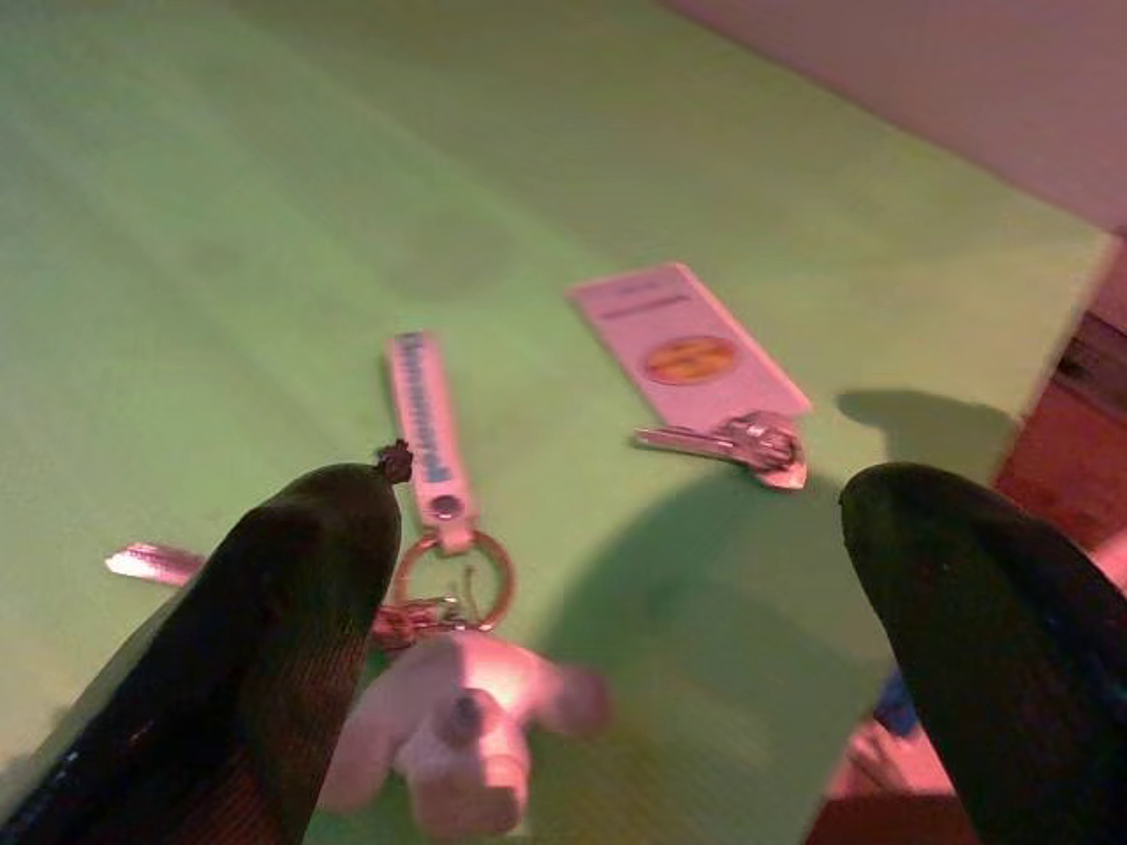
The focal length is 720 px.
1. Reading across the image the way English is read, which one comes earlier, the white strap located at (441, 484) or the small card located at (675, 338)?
The white strap.
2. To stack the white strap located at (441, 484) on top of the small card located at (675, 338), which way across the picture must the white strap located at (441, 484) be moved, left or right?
Right.
